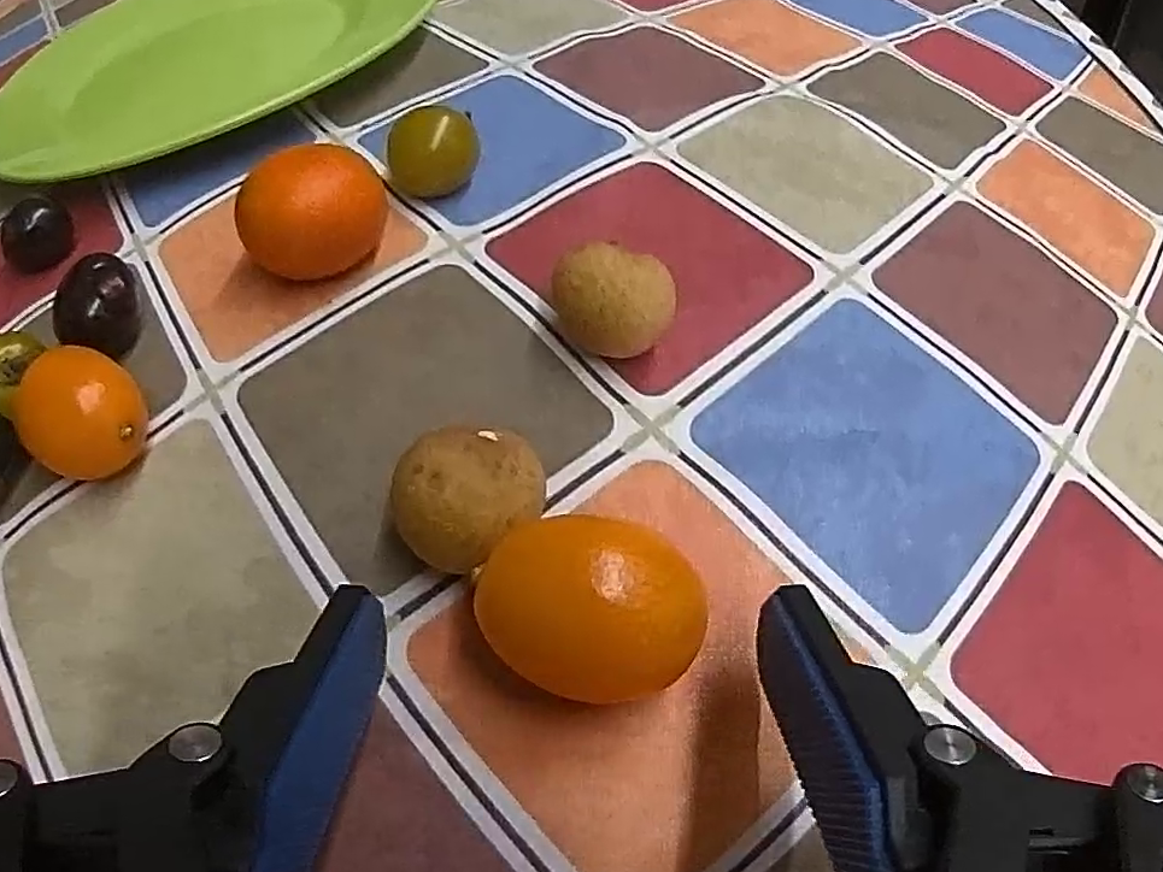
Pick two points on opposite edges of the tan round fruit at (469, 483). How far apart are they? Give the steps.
True size: about 2.9 cm
Endpoints: (402, 541), (523, 437)
Apparent size = sqrt((523 - 402)^2 + (541 - 437)^2) = 160 px
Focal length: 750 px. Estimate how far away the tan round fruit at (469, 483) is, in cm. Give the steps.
Distance from the camera = focal length * true size / apparent size = 750 * 2.9 / 160 = 13.6 cm
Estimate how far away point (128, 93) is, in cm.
26.5
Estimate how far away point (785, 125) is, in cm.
24.0
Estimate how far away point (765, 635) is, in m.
0.114
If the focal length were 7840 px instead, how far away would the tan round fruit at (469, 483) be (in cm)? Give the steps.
Distance from the camera = focal length * true size / apparent size = 7840 * 2.9 / 160 = 142.1 cm
